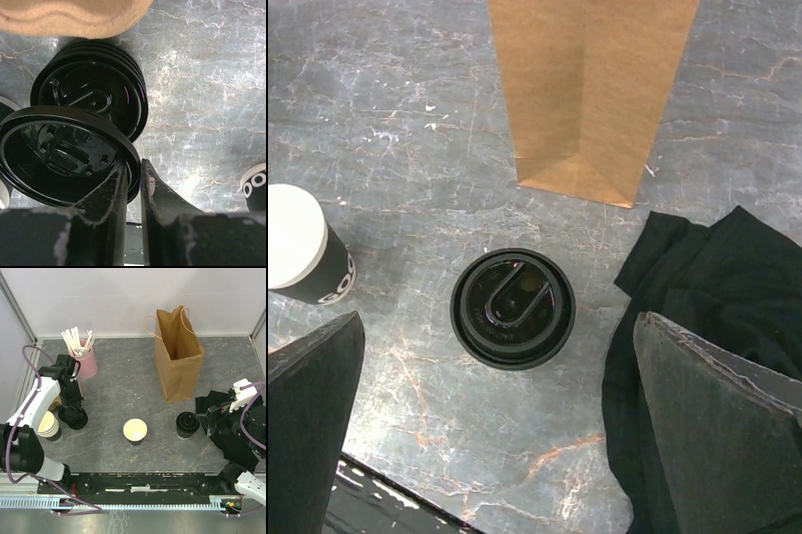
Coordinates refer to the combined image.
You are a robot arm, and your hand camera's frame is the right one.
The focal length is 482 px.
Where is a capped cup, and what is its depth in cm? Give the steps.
Pixel: (513, 307)
Edges: (450, 309), (573, 309)
Apparent span = 573 − 450 = 123 px
Real span ≈ 8.6 cm
Distance = focal length × real span ÷ apparent span = 482 × 8.6 ÷ 123 = 33.7 cm
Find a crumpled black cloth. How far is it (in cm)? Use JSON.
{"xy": [801, 323], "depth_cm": 36.2}
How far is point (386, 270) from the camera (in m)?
0.478
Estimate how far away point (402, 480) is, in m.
0.413
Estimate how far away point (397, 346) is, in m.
0.452
